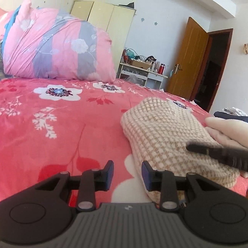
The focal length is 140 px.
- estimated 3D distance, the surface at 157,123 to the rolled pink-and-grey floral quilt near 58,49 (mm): 765
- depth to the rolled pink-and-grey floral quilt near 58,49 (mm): 717
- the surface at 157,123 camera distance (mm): 325
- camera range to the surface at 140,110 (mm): 398
